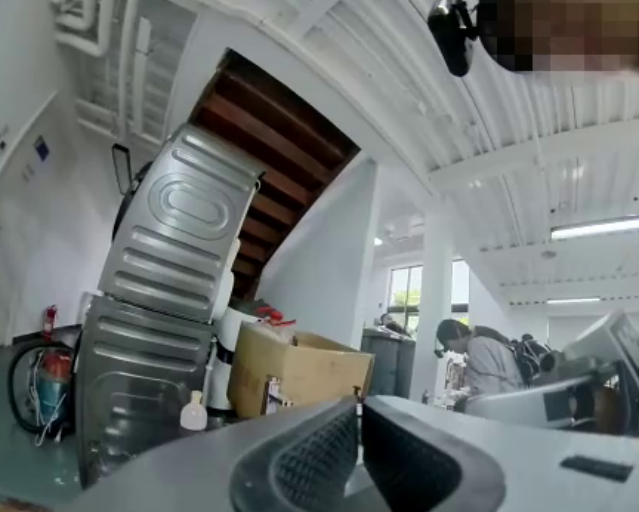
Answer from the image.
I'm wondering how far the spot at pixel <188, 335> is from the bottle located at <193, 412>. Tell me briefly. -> About 15.4 inches.
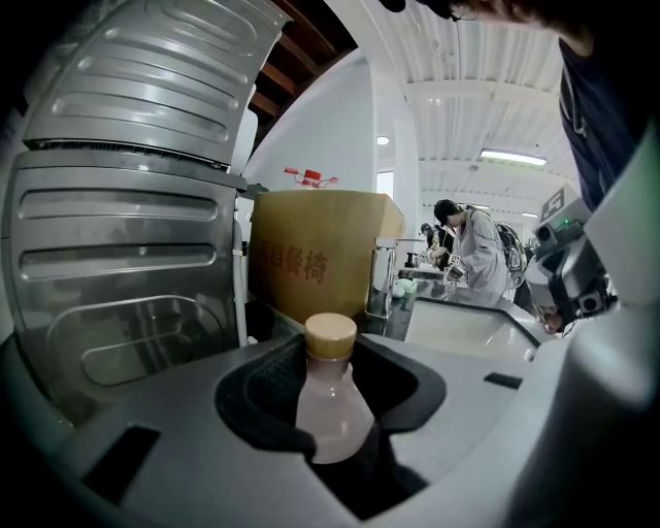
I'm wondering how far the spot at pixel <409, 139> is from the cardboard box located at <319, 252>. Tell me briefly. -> About 77.6 inches.
